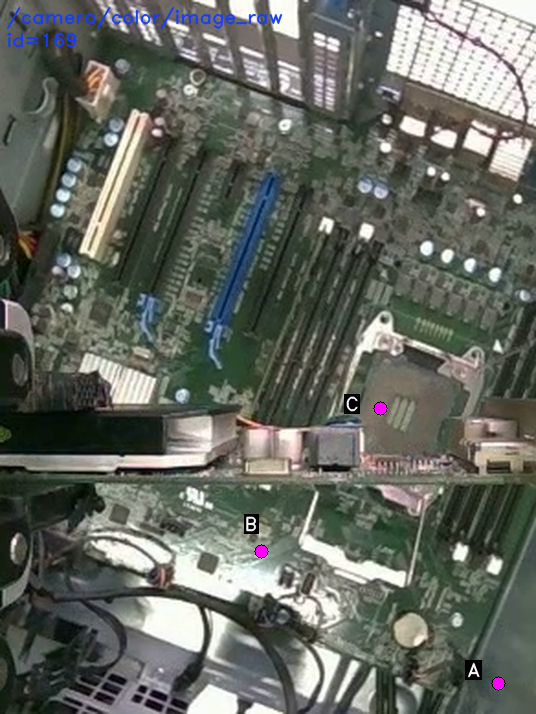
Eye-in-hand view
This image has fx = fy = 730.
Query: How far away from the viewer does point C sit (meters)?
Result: 0.410 m
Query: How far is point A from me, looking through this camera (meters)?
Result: 0.354 m
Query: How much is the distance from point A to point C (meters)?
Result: 0.158 m
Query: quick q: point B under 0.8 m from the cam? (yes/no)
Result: Yes
